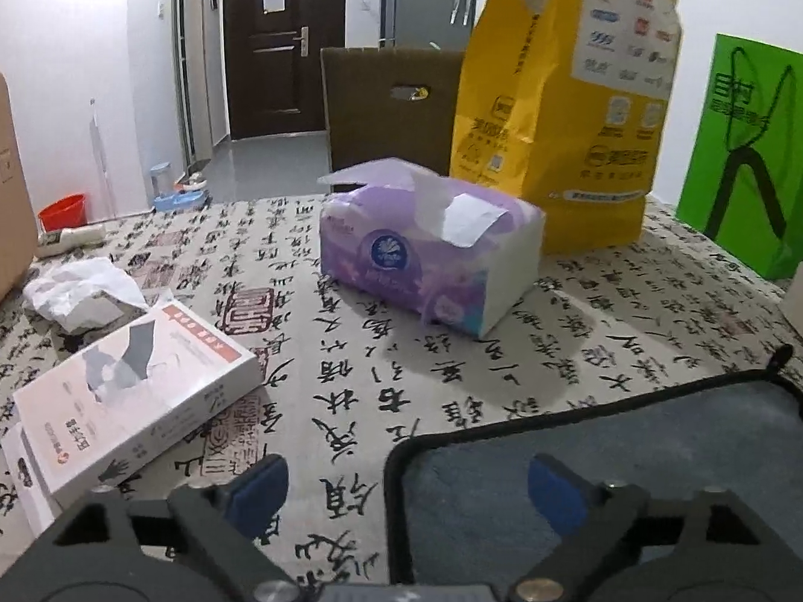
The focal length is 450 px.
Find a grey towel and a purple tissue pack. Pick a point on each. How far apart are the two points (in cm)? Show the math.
Grey towel: pixel (622, 455), depth ≈ 18.9 cm
Purple tissue pack: pixel (429, 256), depth ≈ 25.4 cm
Gap in the image plane ≈ 13.5 cm
Depth gap = 25.4 - 18.9 = 6.5 cm
Straight-line distance = √(gap in the image plane² + depth gap²) = √(13.5² + 6.5²) = 15.0 cm
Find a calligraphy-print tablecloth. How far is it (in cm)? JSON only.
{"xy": [388, 334], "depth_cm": 27.6}
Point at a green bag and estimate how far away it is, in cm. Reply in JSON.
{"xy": [762, 154], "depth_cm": 34.9}
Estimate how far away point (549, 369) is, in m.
0.254
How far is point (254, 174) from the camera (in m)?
2.899
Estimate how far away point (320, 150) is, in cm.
338.4
